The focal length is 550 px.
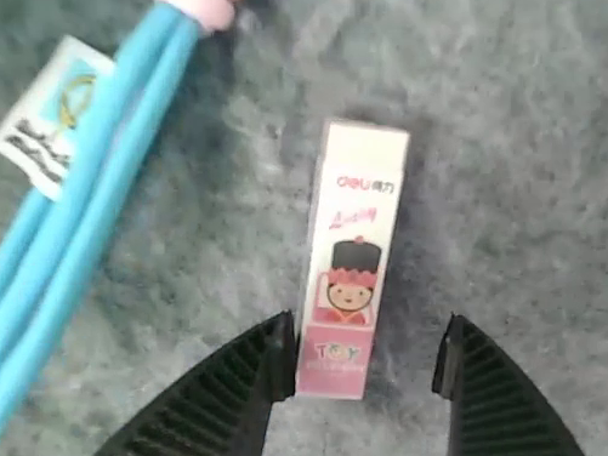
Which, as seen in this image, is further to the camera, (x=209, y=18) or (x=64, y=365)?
(x=64, y=365)

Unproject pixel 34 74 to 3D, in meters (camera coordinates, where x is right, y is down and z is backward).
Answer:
(-0.057, -0.032, -0.121)

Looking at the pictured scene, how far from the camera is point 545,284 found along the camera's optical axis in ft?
0.404

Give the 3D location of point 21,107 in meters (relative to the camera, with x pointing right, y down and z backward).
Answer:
(-0.059, -0.025, -0.121)

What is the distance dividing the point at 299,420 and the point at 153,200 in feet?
0.207

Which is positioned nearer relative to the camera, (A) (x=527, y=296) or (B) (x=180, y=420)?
(B) (x=180, y=420)

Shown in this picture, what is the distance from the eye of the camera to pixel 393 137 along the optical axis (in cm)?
10.5

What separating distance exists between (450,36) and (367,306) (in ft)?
0.193

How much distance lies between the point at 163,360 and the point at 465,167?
0.084m

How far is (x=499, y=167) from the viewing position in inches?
4.66

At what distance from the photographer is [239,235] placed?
0.125 meters

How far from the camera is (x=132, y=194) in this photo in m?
0.125

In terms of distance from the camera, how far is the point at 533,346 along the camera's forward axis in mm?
127

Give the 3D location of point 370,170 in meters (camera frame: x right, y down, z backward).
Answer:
(0.013, -0.011, -0.106)

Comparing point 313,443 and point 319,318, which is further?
point 313,443

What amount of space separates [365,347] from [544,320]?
45 mm

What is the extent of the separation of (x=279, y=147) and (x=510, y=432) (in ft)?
0.238

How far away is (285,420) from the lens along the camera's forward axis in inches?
5.29

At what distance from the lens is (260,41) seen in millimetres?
116

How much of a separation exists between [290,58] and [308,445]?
0.092 meters

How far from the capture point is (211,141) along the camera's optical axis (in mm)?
121
